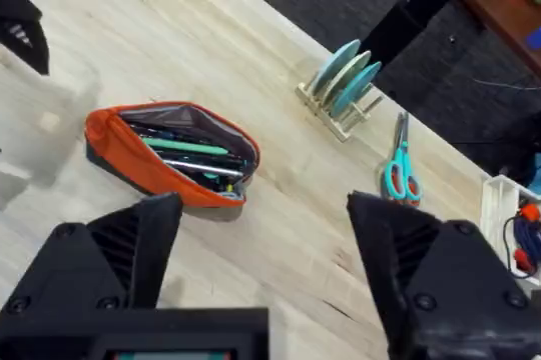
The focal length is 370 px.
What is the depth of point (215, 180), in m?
0.510
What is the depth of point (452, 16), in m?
2.442
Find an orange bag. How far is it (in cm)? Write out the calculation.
Pixel: (119, 151)
Edge pixels: (85, 124), (252, 172)
Apparent span = sqrt((252 - 85)^2 + (172 - 124)^2) = 174 px
True span: about 22.0 cm
Depth = focal length * true span / apparent span = 370 * 22.0 / 174 = 46.8 cm
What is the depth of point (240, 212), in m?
0.539
